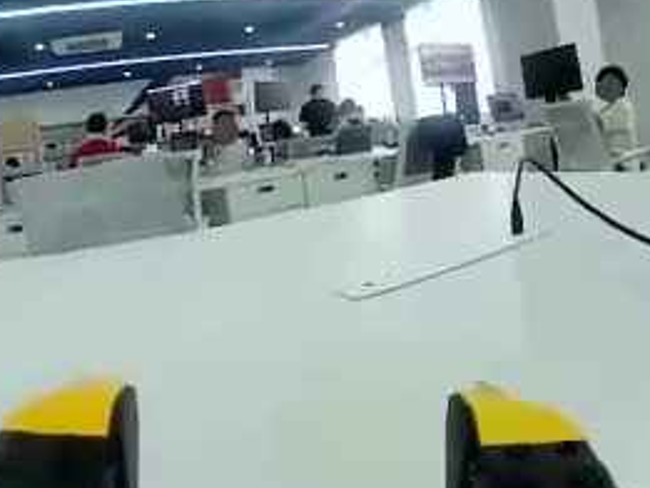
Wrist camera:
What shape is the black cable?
Long, thin and curved.
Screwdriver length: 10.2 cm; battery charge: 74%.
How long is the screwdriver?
The screwdriver is 10.2 cm long.
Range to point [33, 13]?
~4.34 m
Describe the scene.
Two yellow and black gripper fingers are open above a white tabletop, where a black cable hangs at the right. Behind it is a bright office with several people, desks, chairs and monitors. The ceiling is dark blue with strips of white light.
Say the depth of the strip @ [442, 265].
~0.59 m
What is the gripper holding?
The gripper isn't holding anything.
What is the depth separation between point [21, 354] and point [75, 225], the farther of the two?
~0.65 m
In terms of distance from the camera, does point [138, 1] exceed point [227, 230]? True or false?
true
